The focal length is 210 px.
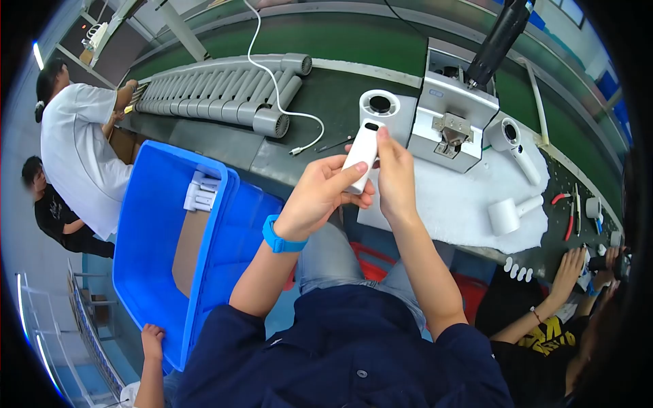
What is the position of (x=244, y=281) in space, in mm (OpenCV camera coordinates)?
(-112, 123, 285)

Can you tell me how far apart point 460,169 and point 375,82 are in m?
0.260

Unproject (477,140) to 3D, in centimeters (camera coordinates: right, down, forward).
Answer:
(25.0, -9.4, 25.3)

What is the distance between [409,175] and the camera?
0.811ft

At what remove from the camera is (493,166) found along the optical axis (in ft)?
1.011

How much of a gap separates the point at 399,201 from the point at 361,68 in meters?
0.366

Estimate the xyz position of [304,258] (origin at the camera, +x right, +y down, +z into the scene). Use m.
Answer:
(-0.038, 0.157, 0.541)

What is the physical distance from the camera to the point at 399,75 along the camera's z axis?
0.395m

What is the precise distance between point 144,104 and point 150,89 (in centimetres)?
14.3

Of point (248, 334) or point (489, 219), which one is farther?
point (489, 219)

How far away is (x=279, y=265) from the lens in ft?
0.862

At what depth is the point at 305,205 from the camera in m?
0.223

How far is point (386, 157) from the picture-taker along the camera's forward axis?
245 millimetres

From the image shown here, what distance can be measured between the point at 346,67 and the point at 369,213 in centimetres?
35.3

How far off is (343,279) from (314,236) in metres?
0.136

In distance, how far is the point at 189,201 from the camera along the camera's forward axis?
0.755m

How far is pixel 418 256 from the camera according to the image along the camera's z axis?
251 millimetres

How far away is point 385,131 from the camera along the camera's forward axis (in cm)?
24.9

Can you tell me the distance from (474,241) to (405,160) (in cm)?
21.5

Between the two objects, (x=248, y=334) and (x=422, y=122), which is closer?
(x=248, y=334)
